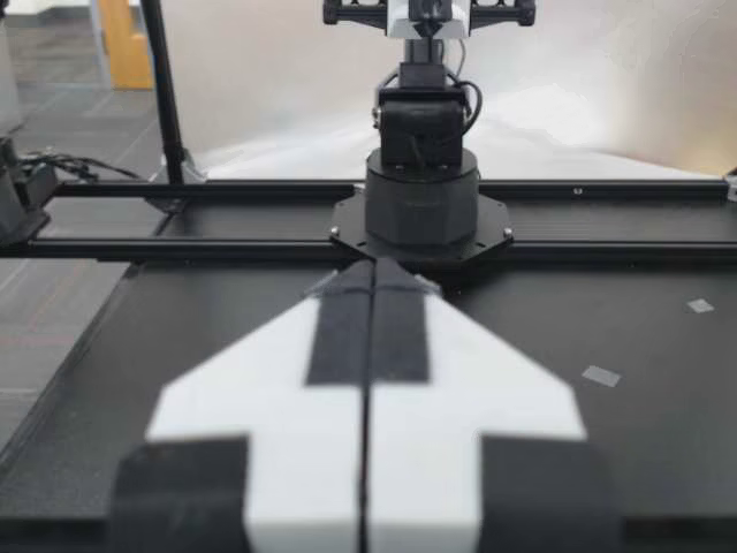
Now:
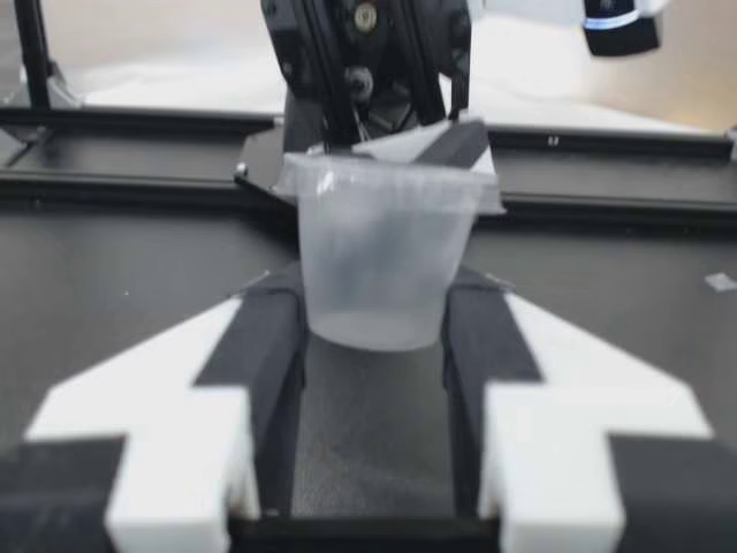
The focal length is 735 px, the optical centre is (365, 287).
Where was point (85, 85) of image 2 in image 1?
[210, 164]
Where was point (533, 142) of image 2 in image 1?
[562, 193]
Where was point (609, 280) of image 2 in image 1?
[613, 308]
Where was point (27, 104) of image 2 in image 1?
[166, 182]
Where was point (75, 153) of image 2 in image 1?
[204, 221]
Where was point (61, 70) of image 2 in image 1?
[191, 154]
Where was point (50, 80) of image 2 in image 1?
[183, 163]
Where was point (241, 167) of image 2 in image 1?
[334, 230]
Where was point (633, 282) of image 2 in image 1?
[631, 309]
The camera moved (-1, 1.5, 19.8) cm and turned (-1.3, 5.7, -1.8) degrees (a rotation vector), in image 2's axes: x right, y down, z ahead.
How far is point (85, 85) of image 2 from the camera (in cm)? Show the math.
Match in image 1: (210, 164)
Lens distortion: small
Without the rotation = (210, 164) rotated by (1.3, -5.7, 1.8) degrees = (135, 137)
Disparity in y = 137 - 85 = 52 px
Pixels from centre = 137 - 287 = -150 px
Depth = (focal length × move down - pixels from centre × move ahead) / disparity = (735 × 1.5 - (-150) × 19.8) / 52 = (1102.5 - (-2970)) / 52 = 4072.5 / 52 = 78.3 cm
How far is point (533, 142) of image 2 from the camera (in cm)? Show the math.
Match in image 1: (562, 193)
Lens distortion: small
Without the rotation = (562, 193) rotated by (1.3, -5.7, 1.8) degrees = (489, 183)
Disparity in x = 489 - 533 = -44 px
Pixels from centre = 489 - 365 = 124 px
Depth = (focal length × move right - pixels from centre × move ahead) / disparity = (735 × (-1) - 124 × 19.8) / (-44) = (-735 - 2455.2) / (-44) = -3190.2 / (-44) = 72.5 cm
